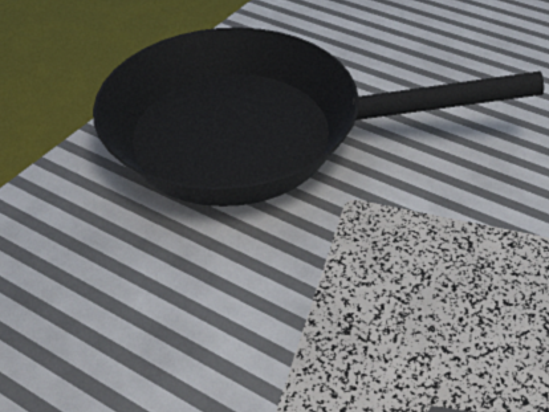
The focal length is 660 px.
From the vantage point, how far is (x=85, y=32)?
1.932m

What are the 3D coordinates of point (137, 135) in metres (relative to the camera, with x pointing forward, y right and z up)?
(0.641, -0.129, 0.067)

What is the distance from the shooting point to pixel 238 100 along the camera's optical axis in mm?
676

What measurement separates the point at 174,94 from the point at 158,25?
135.0cm

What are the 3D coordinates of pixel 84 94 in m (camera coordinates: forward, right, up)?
(1.728, -0.481, 0.284)

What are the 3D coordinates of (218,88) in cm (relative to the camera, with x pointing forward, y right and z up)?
(69.0, -5.8, 12.2)

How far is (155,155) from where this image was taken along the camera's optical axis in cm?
62.1

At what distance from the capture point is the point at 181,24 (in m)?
1.952

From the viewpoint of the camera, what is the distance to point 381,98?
600 mm

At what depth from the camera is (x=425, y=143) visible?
627 millimetres

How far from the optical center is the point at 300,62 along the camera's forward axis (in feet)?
2.231

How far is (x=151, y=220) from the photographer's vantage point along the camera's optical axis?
570 millimetres

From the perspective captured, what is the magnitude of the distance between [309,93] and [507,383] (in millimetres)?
351

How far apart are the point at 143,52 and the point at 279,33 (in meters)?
0.137

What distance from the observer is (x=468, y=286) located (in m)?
0.509

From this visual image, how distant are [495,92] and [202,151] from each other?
0.273 meters
